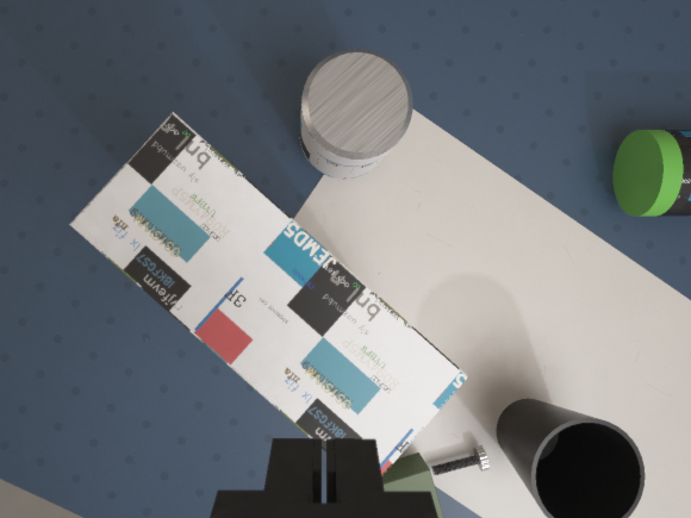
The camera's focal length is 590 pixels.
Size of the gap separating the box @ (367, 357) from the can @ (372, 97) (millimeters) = 54
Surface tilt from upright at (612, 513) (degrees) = 7
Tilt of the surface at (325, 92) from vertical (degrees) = 90
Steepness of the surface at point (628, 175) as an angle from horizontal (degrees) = 90
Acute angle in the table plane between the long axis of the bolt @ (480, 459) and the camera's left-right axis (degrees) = 14
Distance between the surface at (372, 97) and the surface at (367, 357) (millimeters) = 199
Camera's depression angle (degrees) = 85
